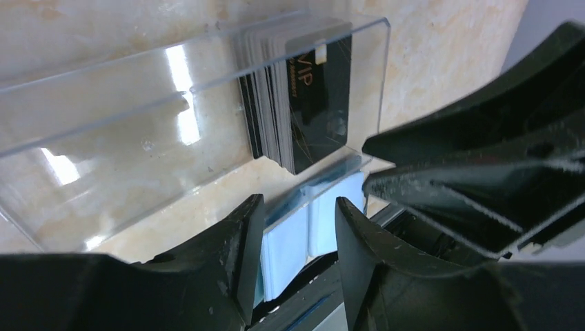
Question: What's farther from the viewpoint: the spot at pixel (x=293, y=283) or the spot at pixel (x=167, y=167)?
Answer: The spot at pixel (x=293, y=283).

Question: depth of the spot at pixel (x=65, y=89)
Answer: 12.9 centimeters.

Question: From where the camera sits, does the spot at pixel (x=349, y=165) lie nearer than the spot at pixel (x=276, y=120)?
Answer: No.

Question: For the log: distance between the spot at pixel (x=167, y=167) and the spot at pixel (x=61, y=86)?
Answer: 6.6 centimeters.

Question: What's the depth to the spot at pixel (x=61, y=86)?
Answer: 12.8 centimeters.

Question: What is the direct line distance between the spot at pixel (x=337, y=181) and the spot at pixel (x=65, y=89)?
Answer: 22.1 centimeters.

